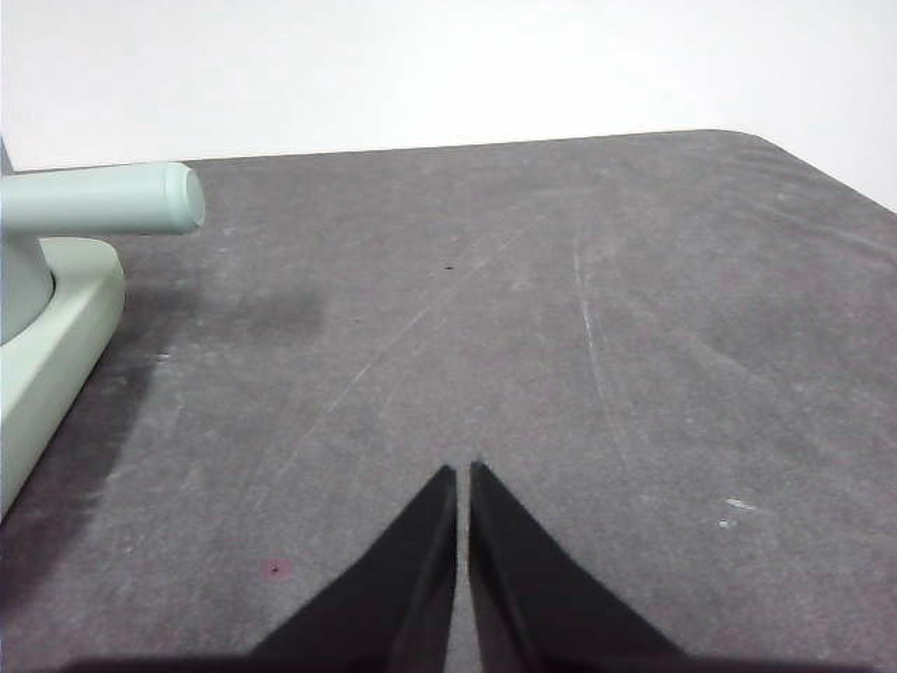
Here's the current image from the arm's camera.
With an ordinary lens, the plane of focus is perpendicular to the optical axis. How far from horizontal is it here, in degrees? around 56 degrees
